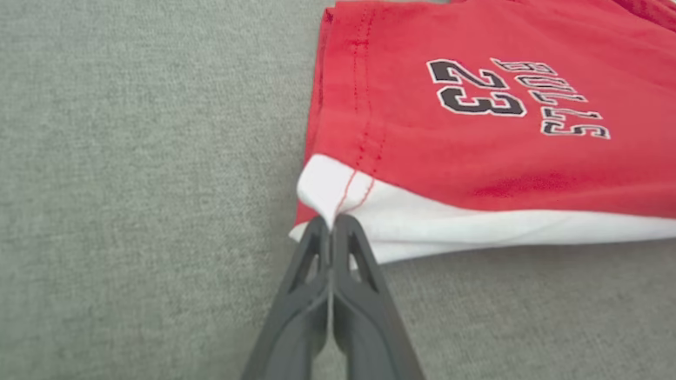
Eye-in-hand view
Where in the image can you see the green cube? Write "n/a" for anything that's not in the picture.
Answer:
n/a
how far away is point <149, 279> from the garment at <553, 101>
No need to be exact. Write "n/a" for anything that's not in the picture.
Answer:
16 centimetres.
